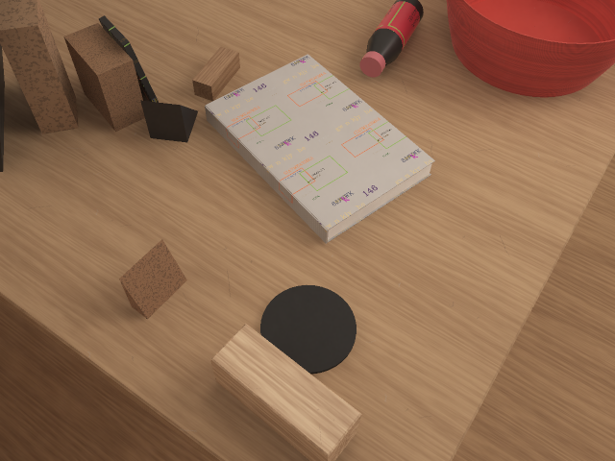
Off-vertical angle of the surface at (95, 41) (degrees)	90
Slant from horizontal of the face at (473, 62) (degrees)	70
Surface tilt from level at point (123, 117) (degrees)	90
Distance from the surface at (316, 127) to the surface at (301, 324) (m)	0.243
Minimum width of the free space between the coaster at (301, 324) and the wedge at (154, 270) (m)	0.087
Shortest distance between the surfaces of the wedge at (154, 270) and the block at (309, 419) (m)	0.094
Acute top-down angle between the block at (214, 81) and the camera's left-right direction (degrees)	65
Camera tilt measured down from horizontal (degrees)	55
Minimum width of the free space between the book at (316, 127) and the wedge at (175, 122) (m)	0.014
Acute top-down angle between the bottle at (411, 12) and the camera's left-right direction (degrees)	64
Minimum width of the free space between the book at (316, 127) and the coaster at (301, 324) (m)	0.054
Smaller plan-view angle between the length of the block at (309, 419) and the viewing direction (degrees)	53
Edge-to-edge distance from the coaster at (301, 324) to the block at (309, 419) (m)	0.005
